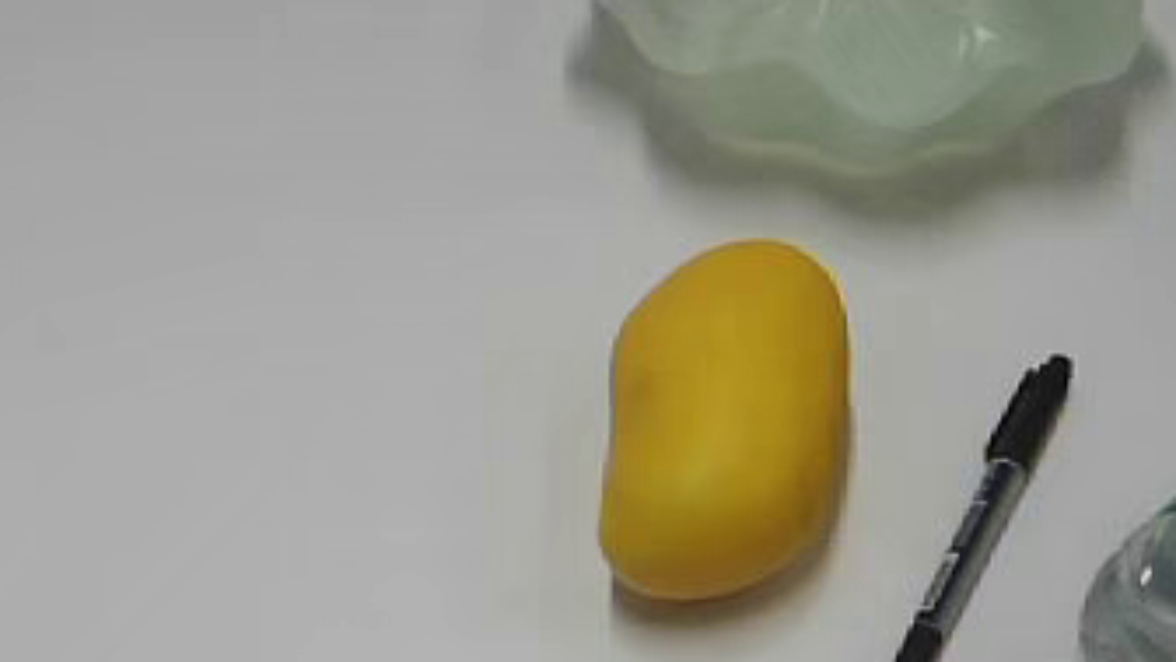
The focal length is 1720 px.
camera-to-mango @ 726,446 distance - 42.4cm
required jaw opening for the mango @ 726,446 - 6.1cm
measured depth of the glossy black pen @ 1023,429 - 48.1cm
